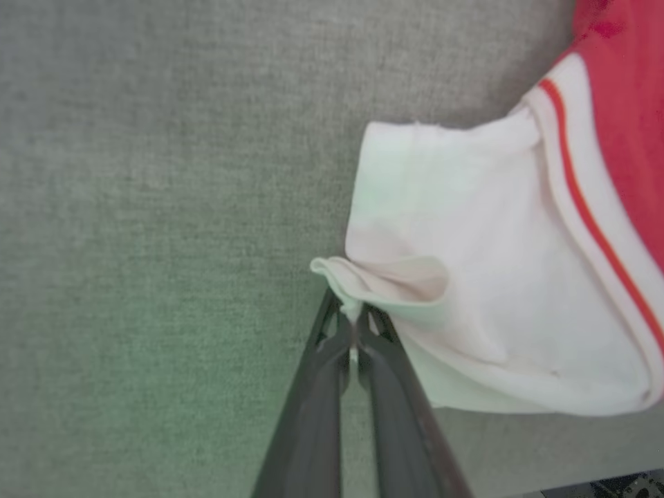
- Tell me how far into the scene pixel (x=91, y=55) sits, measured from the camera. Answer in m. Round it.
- 0.09 metres
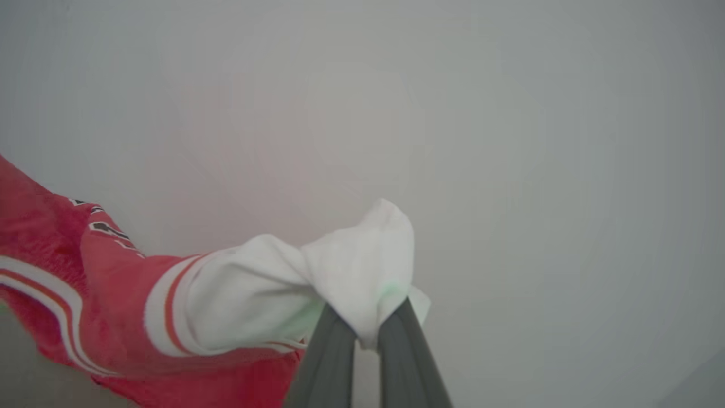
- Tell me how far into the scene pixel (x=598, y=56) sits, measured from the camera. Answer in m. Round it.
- 0.22 metres
